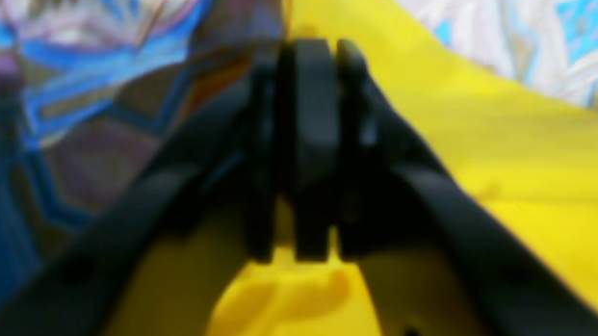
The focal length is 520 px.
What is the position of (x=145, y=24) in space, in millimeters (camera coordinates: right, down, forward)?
(-45, -43, 152)

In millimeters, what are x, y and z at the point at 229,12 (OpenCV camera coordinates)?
(-22, -49, 160)

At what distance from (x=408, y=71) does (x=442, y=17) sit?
2.8 centimetres

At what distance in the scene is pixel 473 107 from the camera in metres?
0.191

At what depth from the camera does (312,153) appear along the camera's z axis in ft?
0.298

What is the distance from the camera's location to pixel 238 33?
160 mm

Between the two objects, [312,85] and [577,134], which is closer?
[312,85]

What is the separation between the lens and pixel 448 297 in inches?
2.69

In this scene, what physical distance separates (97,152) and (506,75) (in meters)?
0.149

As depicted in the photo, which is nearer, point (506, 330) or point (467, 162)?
point (506, 330)

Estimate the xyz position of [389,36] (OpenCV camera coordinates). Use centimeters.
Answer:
(3.1, -4.6, 17.6)

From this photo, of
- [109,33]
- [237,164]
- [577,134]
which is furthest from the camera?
[577,134]

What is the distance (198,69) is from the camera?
157mm

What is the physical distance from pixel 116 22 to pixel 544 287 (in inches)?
5.18

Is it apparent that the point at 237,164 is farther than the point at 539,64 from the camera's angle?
No

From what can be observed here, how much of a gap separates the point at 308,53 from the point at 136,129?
6.8 centimetres

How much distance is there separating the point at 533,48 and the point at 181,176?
174mm

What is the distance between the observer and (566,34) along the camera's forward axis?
21.2 cm

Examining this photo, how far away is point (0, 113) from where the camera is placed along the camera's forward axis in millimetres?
141

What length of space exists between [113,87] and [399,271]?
0.336 ft

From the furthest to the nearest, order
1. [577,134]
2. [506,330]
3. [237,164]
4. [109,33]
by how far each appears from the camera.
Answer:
[577,134]
[109,33]
[237,164]
[506,330]

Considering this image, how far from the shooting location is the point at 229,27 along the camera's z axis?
160mm

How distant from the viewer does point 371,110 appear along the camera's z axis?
95mm
